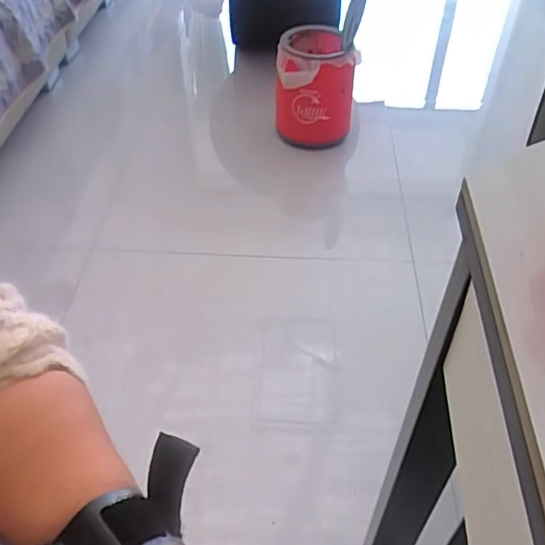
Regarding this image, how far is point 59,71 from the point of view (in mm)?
2002

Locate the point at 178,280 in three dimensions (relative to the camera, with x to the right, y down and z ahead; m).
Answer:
(-0.265, 0.021, 1.571)

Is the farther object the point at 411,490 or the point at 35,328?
the point at 411,490

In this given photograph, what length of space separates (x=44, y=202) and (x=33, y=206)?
34 millimetres

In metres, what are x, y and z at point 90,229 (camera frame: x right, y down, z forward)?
(-0.511, -0.120, 1.558)

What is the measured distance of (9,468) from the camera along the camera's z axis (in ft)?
0.754

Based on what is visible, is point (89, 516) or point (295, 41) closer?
point (89, 516)

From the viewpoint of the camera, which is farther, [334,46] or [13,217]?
[334,46]

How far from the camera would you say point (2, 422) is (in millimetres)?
239

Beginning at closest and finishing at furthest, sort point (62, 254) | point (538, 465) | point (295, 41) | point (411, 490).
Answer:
point (538, 465)
point (411, 490)
point (62, 254)
point (295, 41)

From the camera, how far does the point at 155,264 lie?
148.4cm

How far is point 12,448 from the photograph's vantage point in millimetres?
234

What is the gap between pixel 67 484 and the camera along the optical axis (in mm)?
230

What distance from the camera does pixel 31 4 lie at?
1.706 metres

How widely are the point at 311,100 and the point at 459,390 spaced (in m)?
1.287

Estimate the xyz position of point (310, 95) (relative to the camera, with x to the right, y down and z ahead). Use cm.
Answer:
(10.9, -50.5, 157.7)

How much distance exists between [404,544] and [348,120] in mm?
1180

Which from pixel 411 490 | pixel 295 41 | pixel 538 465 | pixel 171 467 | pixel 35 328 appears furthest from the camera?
pixel 295 41

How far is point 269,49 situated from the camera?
2478 millimetres

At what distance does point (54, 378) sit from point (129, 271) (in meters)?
1.269

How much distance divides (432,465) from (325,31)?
1.345 m

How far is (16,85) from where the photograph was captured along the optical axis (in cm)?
156.8

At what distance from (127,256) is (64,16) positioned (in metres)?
1.023
